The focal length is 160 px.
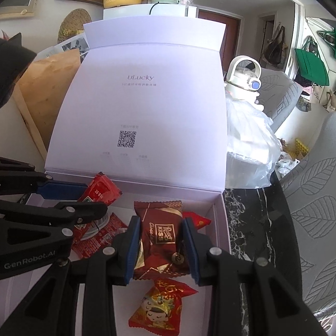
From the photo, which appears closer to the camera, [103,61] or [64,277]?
[64,277]

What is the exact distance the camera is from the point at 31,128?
0.174 meters

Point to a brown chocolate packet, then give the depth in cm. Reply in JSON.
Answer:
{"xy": [161, 230], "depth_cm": 11.2}

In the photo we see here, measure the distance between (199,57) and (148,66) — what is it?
79 millimetres

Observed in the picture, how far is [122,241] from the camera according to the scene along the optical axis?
84mm

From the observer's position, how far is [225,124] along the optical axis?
174 mm

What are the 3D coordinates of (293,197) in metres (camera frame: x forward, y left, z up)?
(0.299, -0.314, -0.065)

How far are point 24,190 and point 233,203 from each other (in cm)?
26.3

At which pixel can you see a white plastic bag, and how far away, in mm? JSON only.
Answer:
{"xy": [247, 139], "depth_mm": 176}

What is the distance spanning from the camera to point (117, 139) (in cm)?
16.8

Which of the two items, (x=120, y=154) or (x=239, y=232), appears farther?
(x=239, y=232)

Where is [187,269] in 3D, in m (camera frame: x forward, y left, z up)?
(0.090, -0.014, -0.067)

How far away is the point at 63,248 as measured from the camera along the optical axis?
6.3cm

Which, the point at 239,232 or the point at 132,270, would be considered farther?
the point at 239,232

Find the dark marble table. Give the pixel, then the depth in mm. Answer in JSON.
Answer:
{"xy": [247, 222], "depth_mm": 202}

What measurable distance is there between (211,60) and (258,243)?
27.3 centimetres

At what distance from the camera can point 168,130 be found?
17.1 centimetres

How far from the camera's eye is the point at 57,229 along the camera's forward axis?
2.71 inches

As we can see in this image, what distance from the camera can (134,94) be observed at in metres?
0.178

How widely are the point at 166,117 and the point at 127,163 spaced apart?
0.218 feet
